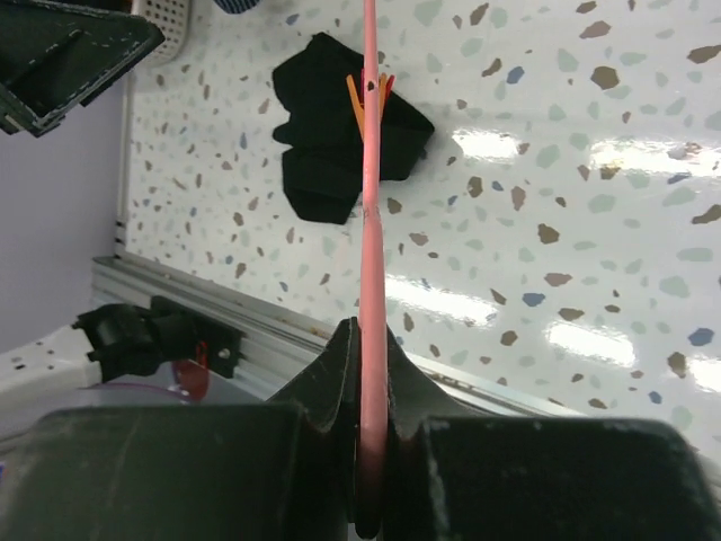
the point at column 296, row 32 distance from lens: 51 cm
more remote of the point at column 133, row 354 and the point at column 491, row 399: The point at column 133, row 354
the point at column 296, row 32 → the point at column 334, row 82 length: 10 cm
